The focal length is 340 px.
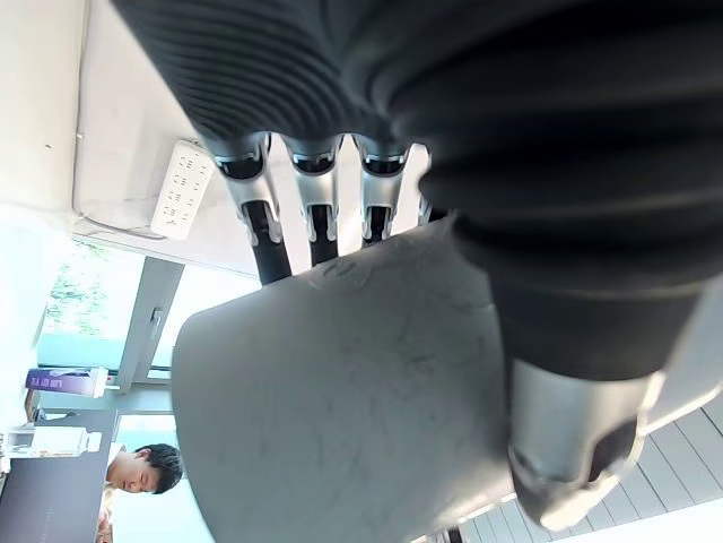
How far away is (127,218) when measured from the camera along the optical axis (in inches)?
28.01

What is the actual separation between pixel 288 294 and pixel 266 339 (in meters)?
0.014

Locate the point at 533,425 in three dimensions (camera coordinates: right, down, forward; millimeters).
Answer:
(34, 31, 73)

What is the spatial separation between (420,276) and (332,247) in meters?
0.085

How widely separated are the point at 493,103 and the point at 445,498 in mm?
87

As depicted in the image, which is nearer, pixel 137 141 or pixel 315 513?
pixel 315 513

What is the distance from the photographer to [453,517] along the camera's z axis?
0.295 ft

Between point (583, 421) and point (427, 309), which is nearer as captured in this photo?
point (583, 421)

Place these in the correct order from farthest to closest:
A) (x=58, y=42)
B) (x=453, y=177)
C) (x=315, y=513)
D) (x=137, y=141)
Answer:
(x=137, y=141), (x=58, y=42), (x=315, y=513), (x=453, y=177)

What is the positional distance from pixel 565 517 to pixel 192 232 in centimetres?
80.0

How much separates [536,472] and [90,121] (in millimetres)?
771

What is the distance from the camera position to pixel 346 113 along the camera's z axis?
3.11 inches

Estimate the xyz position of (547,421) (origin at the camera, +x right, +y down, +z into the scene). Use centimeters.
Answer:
(3.5, 2.9, 7.0)

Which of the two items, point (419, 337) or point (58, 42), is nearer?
point (419, 337)

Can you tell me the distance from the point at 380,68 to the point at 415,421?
0.076 m

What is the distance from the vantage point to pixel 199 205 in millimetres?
693

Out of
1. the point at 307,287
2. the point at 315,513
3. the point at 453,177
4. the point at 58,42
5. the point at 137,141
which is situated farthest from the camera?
the point at 137,141

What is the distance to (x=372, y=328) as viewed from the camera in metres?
0.094

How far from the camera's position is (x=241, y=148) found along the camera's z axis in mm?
98

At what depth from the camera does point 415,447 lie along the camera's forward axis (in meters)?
0.084

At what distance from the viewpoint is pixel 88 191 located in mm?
658

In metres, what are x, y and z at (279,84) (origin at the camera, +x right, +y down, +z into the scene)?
(-0.019, -0.041, 0.071)

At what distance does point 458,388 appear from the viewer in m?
0.087
